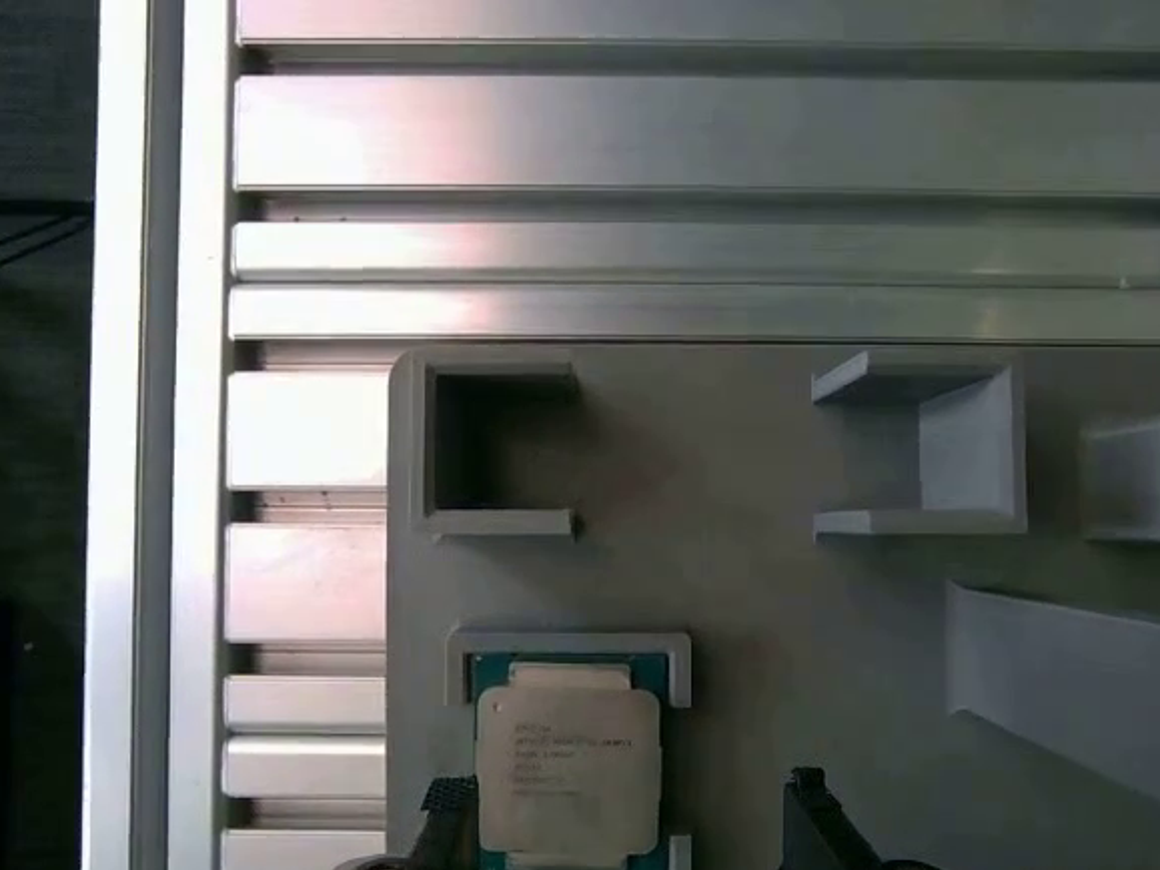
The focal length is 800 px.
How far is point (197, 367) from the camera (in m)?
0.209
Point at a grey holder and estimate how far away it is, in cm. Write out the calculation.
Location: (962, 460)
Endpoints: (919, 351), (919, 534)
Apparent span = 534 − 351 = 183 px
True span ≈ 3.8 cm
Distance from the camera = focal length × true span ÷ apparent span = 800 × 3.8 ÷ 183 = 16.6 cm
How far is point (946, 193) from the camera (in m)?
0.210
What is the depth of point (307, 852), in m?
0.205
